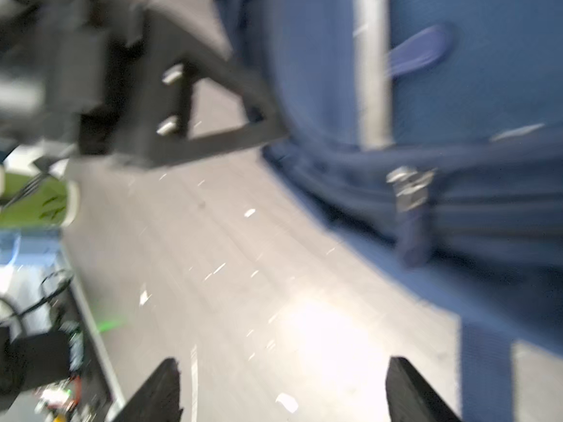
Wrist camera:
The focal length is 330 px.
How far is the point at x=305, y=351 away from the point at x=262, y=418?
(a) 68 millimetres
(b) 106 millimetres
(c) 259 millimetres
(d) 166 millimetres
a

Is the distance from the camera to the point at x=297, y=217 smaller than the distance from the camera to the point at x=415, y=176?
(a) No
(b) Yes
a

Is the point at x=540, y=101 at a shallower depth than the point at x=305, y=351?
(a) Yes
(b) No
a

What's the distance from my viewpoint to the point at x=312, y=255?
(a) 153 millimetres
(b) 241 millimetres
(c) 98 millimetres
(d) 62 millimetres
b

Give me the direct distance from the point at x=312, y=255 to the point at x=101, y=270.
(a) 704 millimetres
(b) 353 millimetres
b

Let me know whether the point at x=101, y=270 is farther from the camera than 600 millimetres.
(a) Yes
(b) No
b

